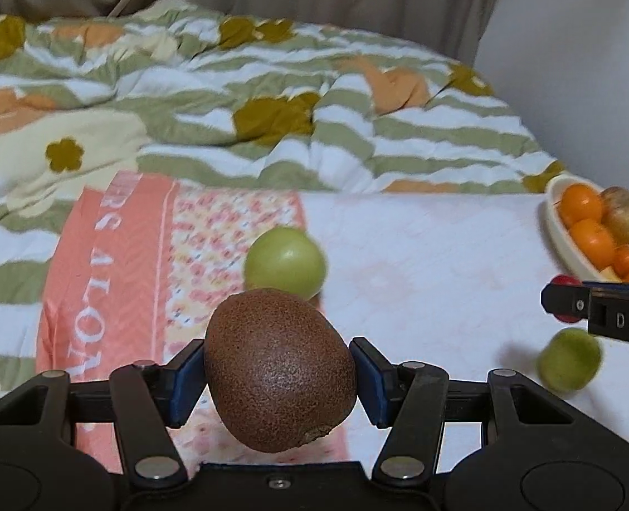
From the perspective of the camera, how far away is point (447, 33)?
4.472 feet

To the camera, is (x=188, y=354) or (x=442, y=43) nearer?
(x=188, y=354)

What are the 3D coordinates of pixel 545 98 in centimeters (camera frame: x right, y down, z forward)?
(69.9, -46.4, 104.5)

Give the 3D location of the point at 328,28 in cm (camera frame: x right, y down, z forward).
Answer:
(5.5, -70.6, 116.3)

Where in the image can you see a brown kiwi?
[281, 370]

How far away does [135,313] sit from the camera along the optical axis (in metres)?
0.255

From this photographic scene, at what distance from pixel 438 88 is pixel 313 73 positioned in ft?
1.107

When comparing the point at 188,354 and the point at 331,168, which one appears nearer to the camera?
the point at 188,354

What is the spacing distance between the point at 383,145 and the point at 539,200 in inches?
15.92

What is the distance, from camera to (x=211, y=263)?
0.976 feet

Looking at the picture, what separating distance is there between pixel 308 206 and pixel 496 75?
1.228m

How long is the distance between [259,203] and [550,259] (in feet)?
0.973

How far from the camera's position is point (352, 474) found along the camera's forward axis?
63 millimetres

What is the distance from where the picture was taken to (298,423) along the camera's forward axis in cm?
11.9

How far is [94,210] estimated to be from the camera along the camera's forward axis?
29.9 centimetres

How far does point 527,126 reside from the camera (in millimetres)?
1143

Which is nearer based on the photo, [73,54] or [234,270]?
[234,270]

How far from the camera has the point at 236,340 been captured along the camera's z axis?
129 mm

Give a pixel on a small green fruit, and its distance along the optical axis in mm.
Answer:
(569, 360), 258 mm
